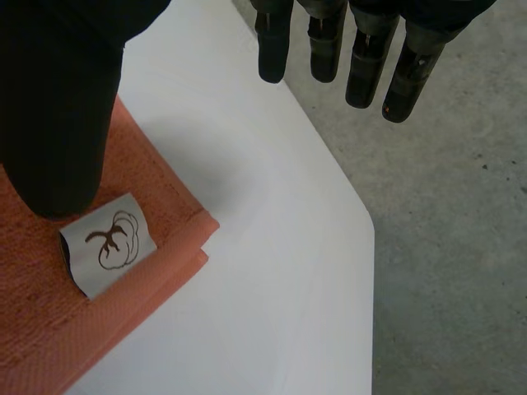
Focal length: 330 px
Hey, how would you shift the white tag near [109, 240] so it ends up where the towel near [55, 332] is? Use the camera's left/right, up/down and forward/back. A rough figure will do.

Left: 1 cm; down: 3 cm; back: 3 cm

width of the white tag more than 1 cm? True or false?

True

